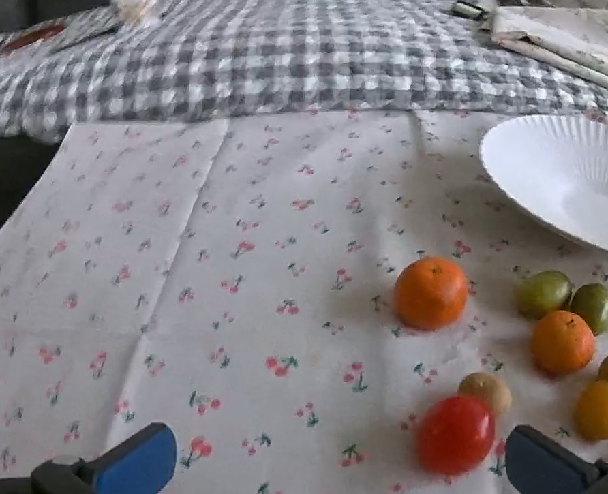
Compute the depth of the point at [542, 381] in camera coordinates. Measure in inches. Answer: 9.8 inches
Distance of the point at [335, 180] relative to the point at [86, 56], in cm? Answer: 37.9 centimeters
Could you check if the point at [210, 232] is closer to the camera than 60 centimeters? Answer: yep
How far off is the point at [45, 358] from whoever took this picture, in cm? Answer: 28.8 centimeters
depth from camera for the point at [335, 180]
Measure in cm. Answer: 42.1 centimeters
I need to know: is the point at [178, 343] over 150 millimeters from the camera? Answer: yep
